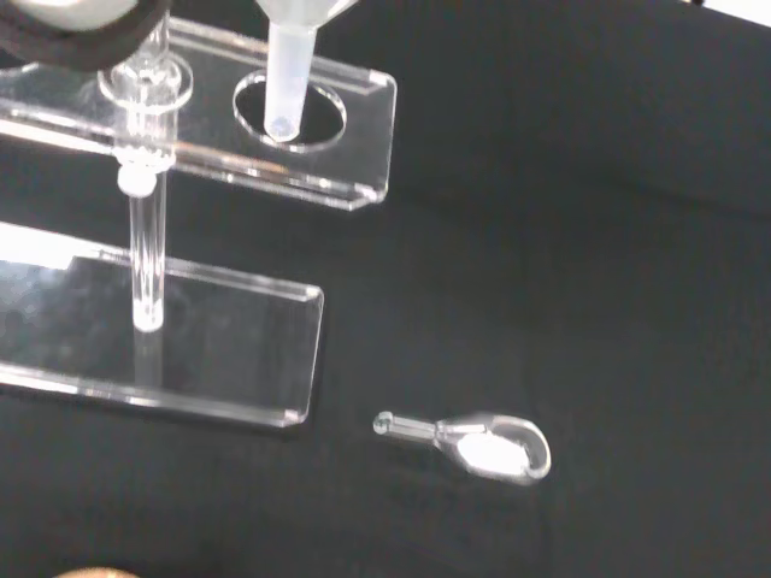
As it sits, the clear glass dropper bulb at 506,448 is 0.021 metres tall.
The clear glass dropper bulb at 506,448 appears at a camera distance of 0.436 metres.
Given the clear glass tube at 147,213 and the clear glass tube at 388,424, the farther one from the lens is the clear glass tube at 388,424.
